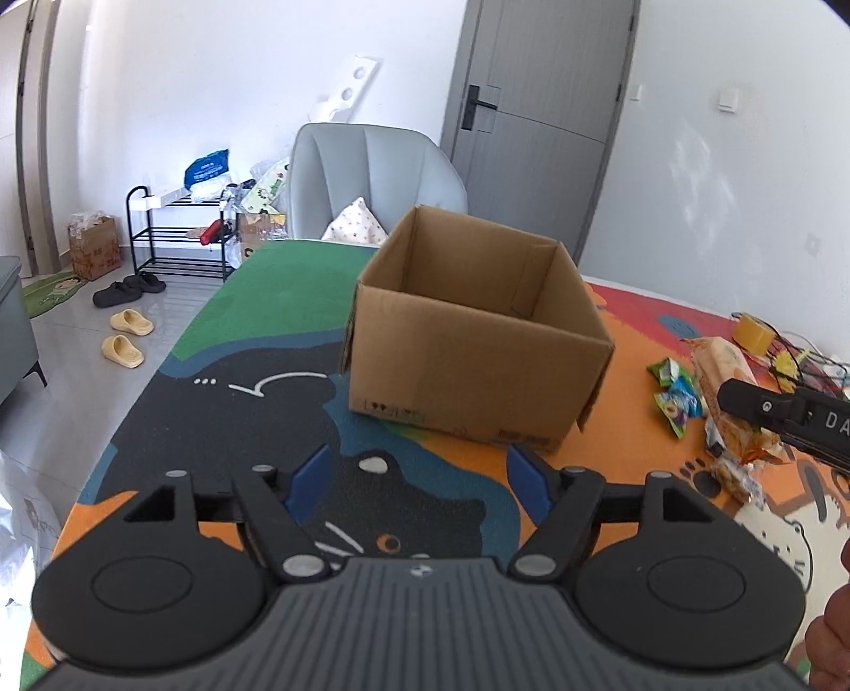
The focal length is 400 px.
Q1. Depth of the cardboard box at pixel (476,334) from the viewer in m? Tell me briefly.
A1. Roughly 0.21 metres from the viewpoint.

Q2. What's the cardboard box at pixel (476,334)'s width in m? Tell me briefly.
A2. Best guess: 0.15 metres.

